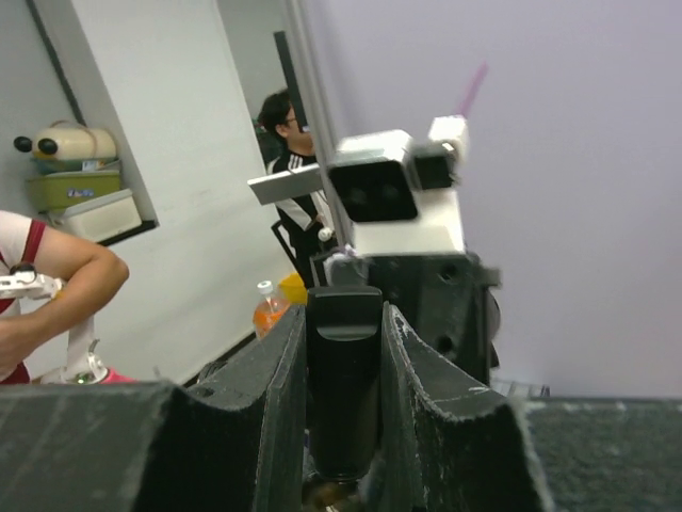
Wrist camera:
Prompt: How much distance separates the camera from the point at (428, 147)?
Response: about 20 centimetres

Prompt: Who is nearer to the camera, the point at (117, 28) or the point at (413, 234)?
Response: the point at (413, 234)

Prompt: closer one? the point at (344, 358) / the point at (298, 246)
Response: the point at (344, 358)

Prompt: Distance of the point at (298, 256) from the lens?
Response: about 183 centimetres

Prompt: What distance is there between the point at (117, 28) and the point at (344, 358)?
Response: about 264 centimetres

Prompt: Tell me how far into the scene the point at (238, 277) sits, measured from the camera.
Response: about 275 centimetres

